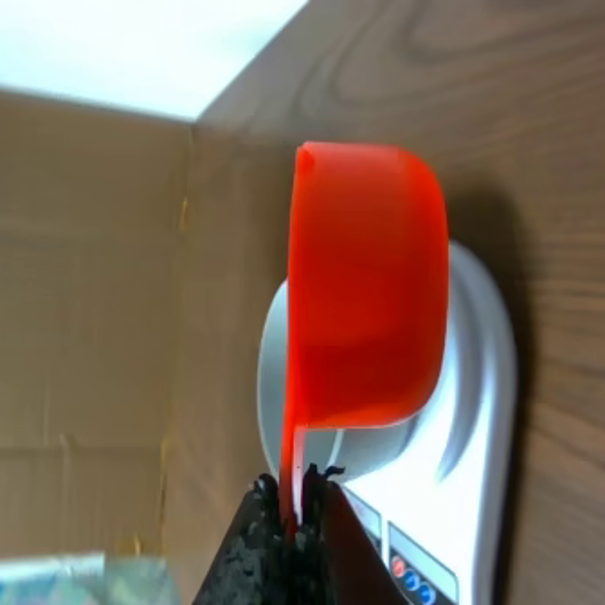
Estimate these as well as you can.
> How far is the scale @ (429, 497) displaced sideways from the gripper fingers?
Right by 7.7 cm.
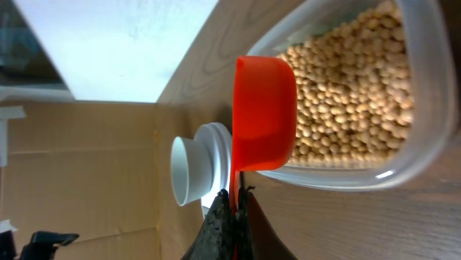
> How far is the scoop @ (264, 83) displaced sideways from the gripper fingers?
Right by 1.7 cm.
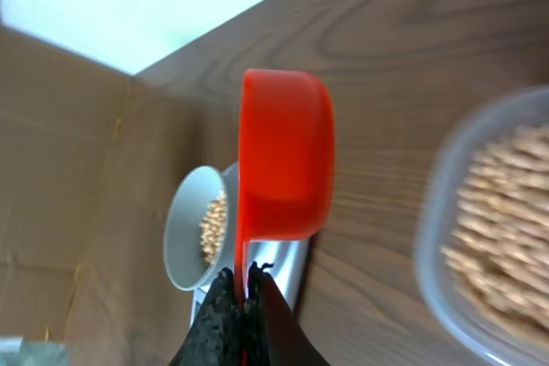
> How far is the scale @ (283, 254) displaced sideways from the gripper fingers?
Right by 4.4 cm.
